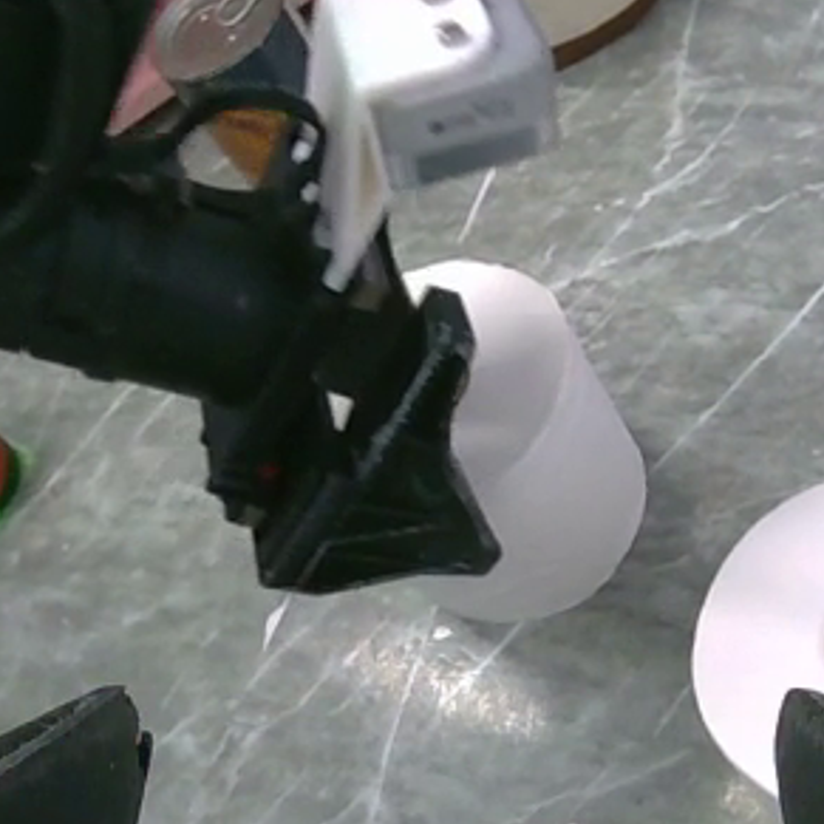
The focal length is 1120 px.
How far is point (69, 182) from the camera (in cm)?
22.9
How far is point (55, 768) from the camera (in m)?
0.12
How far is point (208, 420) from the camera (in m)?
0.33
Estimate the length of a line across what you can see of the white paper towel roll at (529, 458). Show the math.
True size ≈ 13.7 cm
Opposite edges: (519, 272), (538, 617)
Apparent size = sqrt((538 - 519)^2 + (617 - 272)^2) = 346 px
